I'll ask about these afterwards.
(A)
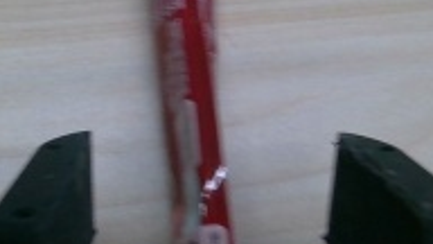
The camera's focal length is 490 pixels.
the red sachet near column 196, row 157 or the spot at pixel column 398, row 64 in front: The red sachet near column 196, row 157.
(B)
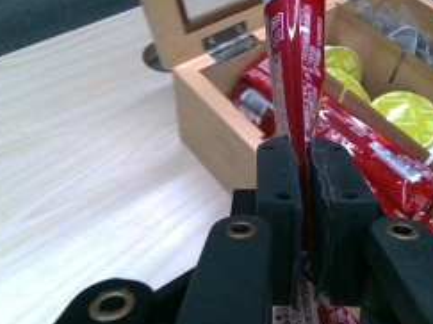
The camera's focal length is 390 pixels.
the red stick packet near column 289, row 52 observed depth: 10 cm.
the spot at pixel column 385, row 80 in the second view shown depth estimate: 30 cm.
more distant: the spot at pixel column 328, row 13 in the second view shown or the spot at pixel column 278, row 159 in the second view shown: The spot at pixel column 328, row 13 in the second view shown.
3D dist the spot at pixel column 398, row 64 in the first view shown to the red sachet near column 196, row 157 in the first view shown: 8 cm.
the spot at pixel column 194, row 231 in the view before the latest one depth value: 10 cm.
